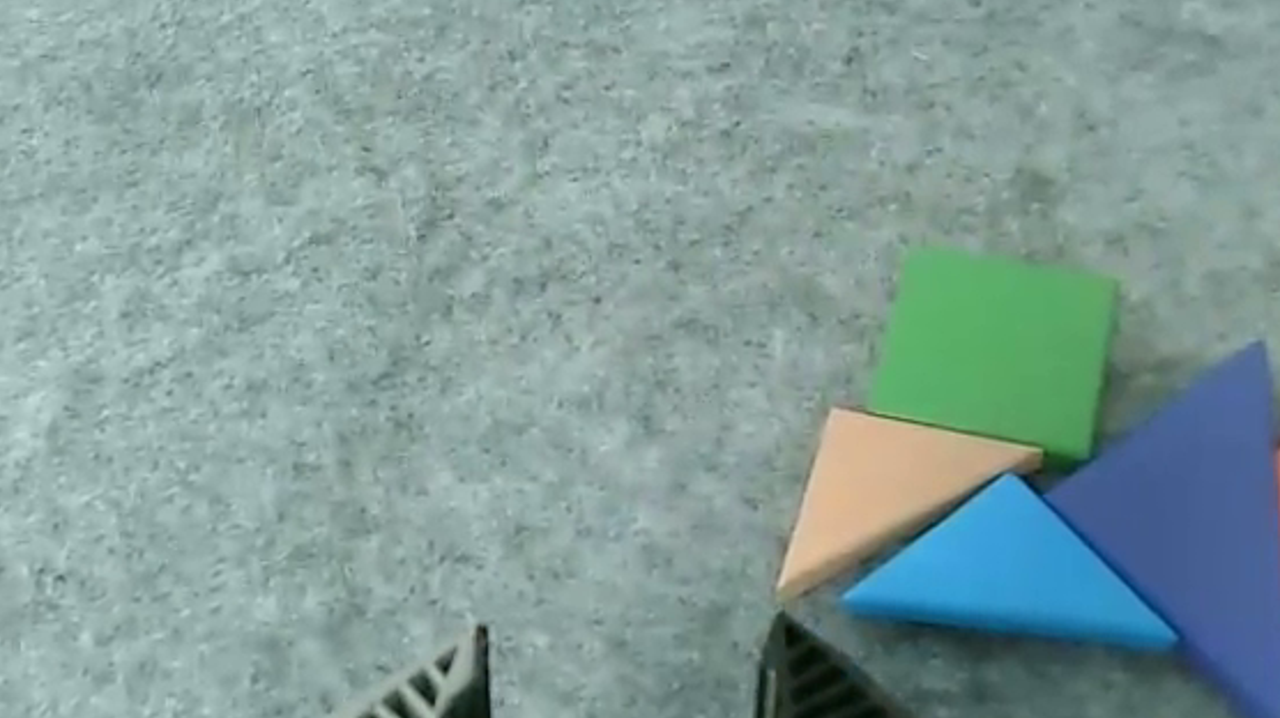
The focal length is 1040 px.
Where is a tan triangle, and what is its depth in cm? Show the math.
Location: (889, 489)
Opposite edges: (843, 408), (913, 532)
Apparent span = sqrt((913 - 843)^2 + (532 - 408)^2) = 142 px
True span ≈ 2.3 cm
Depth = focal length * true span / apparent span = 1040 * 2.3 / 142 = 16.8 cm
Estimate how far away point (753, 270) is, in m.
0.19
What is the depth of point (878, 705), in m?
0.11
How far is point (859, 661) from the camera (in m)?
0.16
